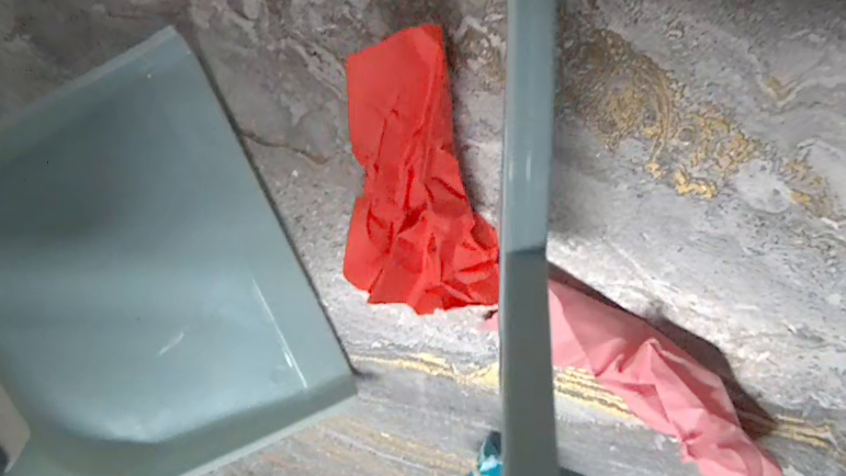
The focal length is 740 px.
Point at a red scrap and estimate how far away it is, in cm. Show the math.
Position in the image: (417, 196)
Edge pixels: (421, 26), (421, 314)
Apparent span = 314 - 26 = 288 px
Real span ~ 8.9 cm
Depth = focal length * real span / apparent span = 740 * 8.9 / 288 = 22.9 cm
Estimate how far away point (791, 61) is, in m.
0.20
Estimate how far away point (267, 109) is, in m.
0.24
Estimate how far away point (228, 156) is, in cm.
25.2
